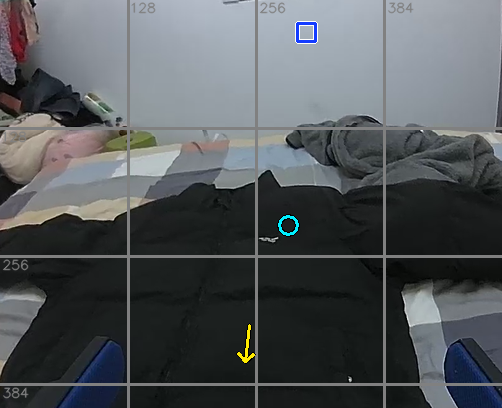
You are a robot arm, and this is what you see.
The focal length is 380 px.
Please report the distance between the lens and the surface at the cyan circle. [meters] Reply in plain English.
Estimated at 0.643m.
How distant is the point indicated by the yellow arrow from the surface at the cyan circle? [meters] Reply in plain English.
The distance is about 0.291m.
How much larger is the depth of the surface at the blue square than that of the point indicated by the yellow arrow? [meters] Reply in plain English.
The surface at the blue square sits 1.427m further back.
